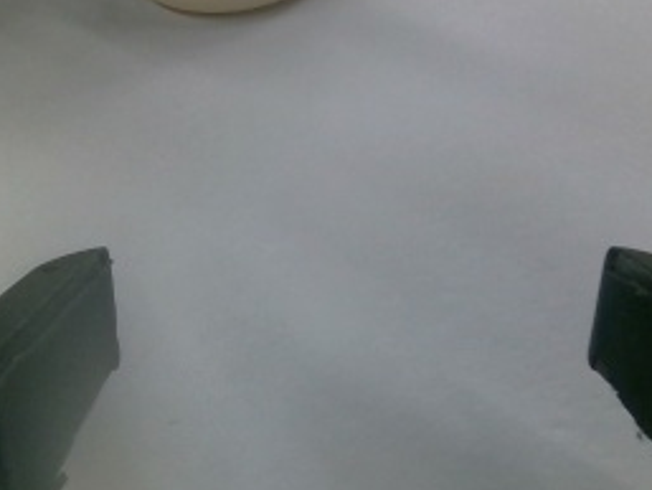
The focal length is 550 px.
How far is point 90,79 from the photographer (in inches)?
8.32

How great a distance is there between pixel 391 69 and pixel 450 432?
13.3 cm

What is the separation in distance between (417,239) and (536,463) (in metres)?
0.065

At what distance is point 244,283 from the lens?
0.508ft

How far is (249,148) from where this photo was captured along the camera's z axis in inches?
7.29

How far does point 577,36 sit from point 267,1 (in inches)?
4.80

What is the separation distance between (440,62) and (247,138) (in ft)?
0.260

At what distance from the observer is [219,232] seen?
16.5 centimetres

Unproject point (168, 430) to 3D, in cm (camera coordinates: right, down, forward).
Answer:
(-3.8, 4.4, 13.1)

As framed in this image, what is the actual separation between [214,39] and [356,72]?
63 mm

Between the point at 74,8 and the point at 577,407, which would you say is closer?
the point at 577,407

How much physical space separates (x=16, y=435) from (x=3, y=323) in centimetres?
1.4

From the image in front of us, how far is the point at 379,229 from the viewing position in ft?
0.537

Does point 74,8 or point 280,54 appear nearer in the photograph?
point 280,54

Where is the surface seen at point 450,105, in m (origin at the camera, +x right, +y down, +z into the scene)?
(0.043, -0.049, 0.194)

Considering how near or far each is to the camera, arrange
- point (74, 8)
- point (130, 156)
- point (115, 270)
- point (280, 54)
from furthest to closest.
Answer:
point (74, 8)
point (280, 54)
point (130, 156)
point (115, 270)

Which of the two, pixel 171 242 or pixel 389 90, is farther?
pixel 389 90

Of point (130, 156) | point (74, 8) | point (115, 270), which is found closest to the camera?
point (115, 270)

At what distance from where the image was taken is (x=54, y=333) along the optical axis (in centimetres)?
7.3

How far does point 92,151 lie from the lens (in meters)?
0.188

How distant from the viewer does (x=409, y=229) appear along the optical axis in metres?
0.163

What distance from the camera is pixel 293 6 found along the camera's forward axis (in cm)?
23.4

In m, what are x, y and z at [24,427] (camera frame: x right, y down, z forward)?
(-0.037, 0.022, 0.066)
